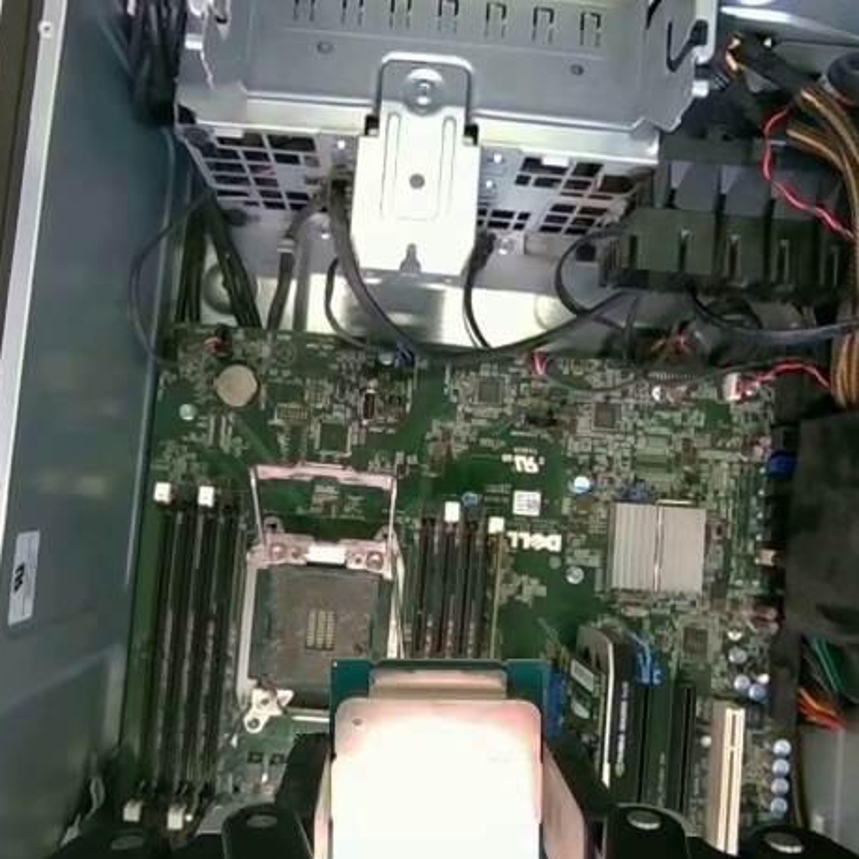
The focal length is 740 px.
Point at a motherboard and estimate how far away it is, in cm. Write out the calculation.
Location: (352, 504)
Endpoints: (137, 574), (759, 619)
Span in pixels = sqrt((759 - 137)**2 + (619 - 574)**2) = 624 px
Actual span ~ 30.2 cm
Depth = focal length * actual span / span in pixels = 740 * 30.2 / 624 = 35.8 cm
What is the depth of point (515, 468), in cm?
36.4
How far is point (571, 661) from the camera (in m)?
0.332
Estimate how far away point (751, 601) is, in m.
0.361
